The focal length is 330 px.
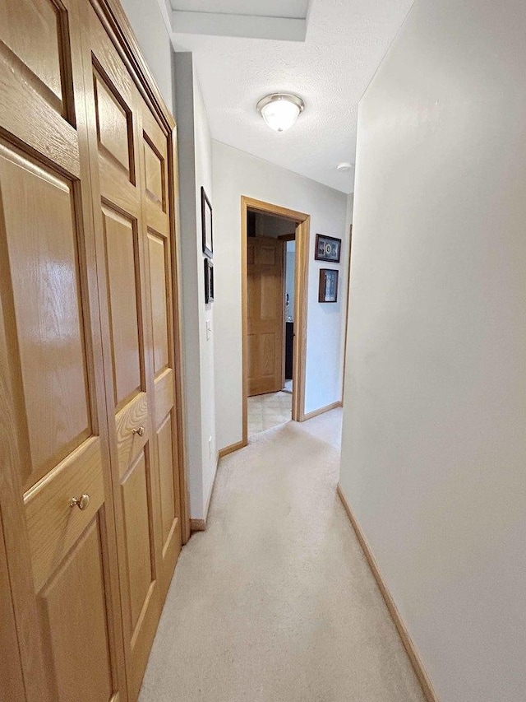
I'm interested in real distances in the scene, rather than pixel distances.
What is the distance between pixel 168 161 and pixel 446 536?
1.76 m

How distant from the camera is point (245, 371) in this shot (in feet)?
9.21

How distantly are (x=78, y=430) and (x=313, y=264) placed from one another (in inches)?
113

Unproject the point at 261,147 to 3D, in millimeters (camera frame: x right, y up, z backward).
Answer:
(-9, 1499, -2432)

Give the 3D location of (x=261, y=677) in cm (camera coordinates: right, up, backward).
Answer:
(0, -115, -116)

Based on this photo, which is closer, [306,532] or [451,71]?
[451,71]

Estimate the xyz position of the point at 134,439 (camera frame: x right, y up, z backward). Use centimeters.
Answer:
(-42, -29, -107)

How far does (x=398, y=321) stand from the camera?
138 cm

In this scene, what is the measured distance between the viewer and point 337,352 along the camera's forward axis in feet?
12.4

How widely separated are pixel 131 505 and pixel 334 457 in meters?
1.98

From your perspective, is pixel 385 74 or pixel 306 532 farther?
pixel 306 532

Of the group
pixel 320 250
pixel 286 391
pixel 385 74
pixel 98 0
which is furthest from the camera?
pixel 286 391

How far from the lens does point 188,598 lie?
145cm

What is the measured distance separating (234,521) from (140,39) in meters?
2.23

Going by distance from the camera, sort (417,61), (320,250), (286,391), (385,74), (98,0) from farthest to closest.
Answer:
(286,391) → (320,250) → (385,74) → (417,61) → (98,0)

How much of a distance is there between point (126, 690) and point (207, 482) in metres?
1.07

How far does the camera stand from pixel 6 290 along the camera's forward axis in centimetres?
52

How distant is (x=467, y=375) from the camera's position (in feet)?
3.12

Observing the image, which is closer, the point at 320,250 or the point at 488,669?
the point at 488,669

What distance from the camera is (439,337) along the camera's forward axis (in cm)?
109

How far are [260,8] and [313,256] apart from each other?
6.58 ft

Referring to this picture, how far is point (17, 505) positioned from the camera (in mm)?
536

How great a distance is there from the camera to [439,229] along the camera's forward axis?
3.58 feet
